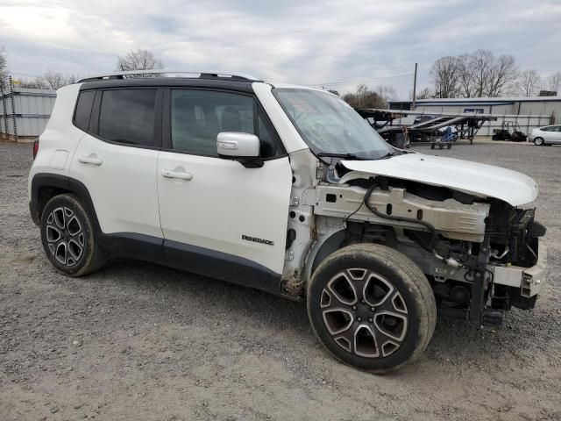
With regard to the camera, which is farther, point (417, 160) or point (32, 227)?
point (32, 227)

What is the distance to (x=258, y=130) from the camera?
3455mm

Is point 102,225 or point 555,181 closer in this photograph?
point 102,225

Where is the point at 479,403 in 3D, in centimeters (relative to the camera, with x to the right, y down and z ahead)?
(121, 117, 281)

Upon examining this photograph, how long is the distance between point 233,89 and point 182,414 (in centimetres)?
232

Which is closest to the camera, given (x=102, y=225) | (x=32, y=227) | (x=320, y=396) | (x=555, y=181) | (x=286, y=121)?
(x=320, y=396)

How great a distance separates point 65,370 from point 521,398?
9.52ft

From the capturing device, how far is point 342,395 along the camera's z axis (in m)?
2.84

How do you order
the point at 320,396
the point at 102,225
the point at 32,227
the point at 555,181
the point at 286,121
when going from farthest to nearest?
1. the point at 555,181
2. the point at 32,227
3. the point at 102,225
4. the point at 286,121
5. the point at 320,396

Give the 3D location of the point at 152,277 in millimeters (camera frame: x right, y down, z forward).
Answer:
(-1295, 681, 4688)

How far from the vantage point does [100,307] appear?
3.98m

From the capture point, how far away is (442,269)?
3086 mm

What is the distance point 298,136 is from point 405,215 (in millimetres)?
955

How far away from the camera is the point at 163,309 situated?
397 cm

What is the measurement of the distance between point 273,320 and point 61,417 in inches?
67.8

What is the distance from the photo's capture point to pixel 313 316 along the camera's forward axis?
319 cm

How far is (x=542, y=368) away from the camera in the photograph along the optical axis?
10.6 ft

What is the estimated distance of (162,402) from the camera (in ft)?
8.93

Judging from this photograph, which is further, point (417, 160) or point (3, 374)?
point (417, 160)

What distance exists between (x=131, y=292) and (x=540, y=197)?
888 cm

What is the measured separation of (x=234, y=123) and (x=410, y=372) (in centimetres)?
222

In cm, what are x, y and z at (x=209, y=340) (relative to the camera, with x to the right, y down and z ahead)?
(-53, 97, 346)

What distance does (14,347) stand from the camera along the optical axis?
10.7ft
